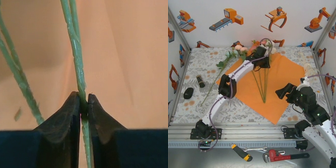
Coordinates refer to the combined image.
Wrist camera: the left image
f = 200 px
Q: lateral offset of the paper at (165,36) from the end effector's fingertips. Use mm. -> Right by 97mm.
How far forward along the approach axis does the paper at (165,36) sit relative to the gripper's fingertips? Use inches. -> 4.1in.
